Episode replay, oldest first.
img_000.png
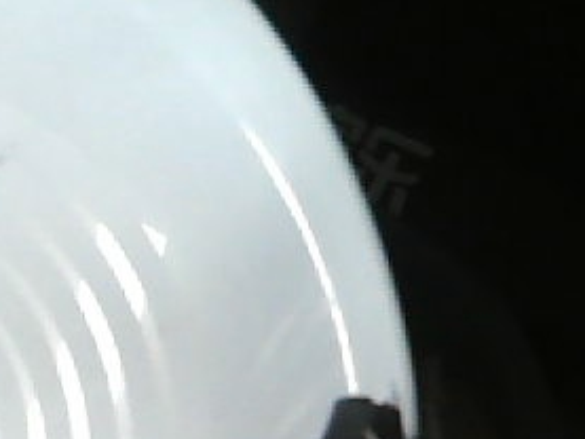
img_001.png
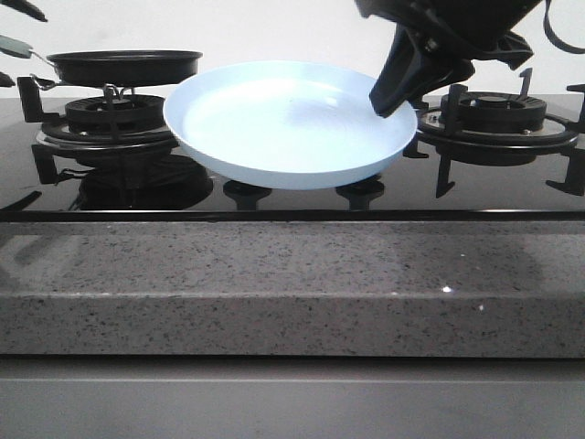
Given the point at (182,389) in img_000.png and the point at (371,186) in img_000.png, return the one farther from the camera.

point at (371,186) in img_000.png

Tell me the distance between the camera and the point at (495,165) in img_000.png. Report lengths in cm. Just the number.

19.3

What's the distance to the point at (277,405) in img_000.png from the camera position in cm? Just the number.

13.1

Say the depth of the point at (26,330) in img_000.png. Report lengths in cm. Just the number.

14.4

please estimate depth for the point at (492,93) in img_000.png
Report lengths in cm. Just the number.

19.7

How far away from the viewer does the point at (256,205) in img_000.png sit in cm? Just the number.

13.2

